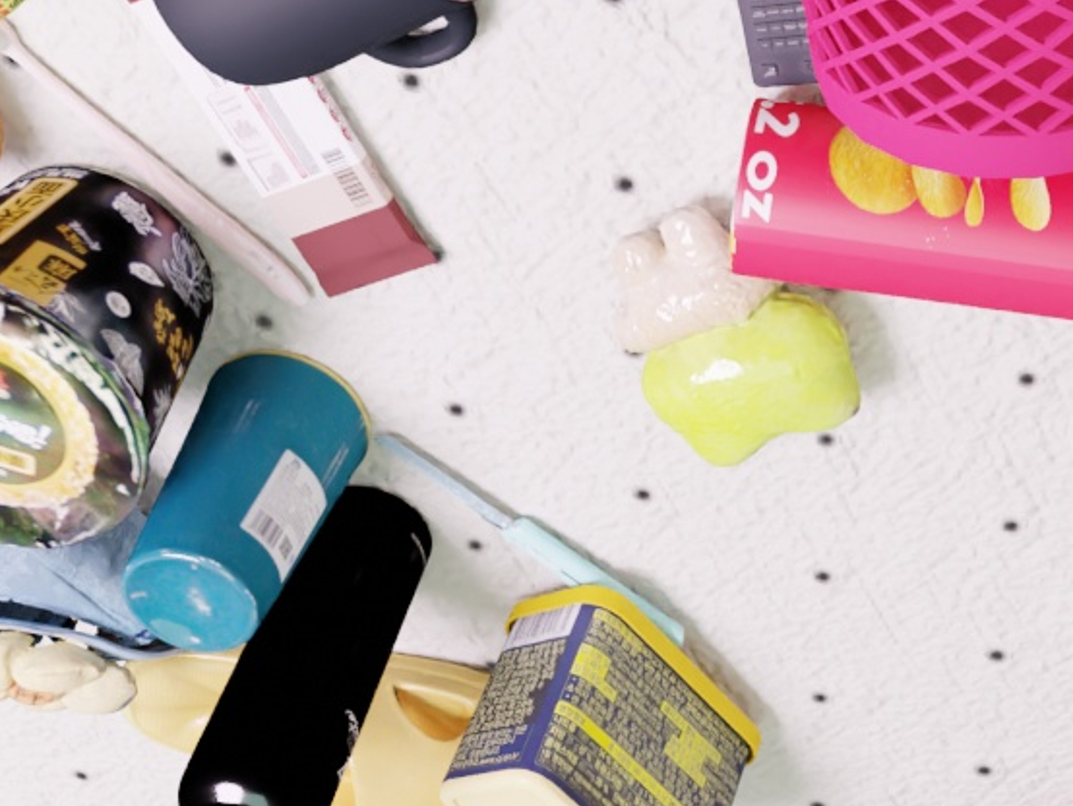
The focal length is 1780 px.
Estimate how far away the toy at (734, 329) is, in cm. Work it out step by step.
Opposite edges: (671, 211), (783, 436)
True size ≈ 10.3 cm
Apparent size = √((783 - 671)² + (436 - 211)²) = 251 px
Depth = focal length × true size / apparent size = 1780 × 10.3 / 251 = 73.0 cm
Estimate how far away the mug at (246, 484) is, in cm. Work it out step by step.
Opposite edges: (316, 363), (172, 646)
True size ≈ 13.7 cm
Apparent size = √((316 - 172)² + (646 - 363)²) = 318 px
Depth = focal length × true size / apparent size = 1780 × 13.7 / 318 = 76.7 cm
